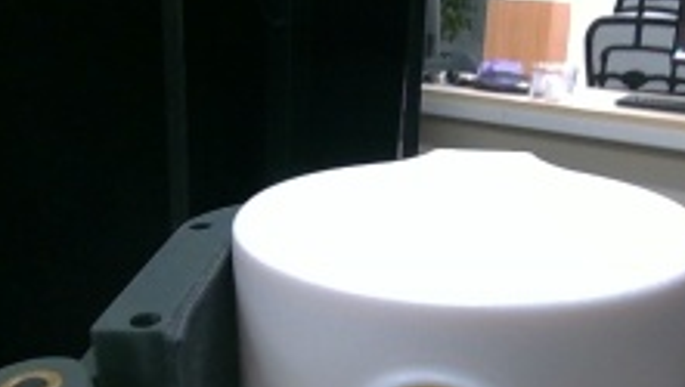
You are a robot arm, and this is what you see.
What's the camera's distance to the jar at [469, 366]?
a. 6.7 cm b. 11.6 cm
a
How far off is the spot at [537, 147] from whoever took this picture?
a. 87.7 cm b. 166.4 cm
b
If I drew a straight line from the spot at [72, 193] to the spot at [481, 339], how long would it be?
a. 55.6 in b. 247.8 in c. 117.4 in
a
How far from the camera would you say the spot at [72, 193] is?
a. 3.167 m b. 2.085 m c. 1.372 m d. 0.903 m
c
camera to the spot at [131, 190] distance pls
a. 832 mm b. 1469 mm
b
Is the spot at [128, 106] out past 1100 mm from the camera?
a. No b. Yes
b
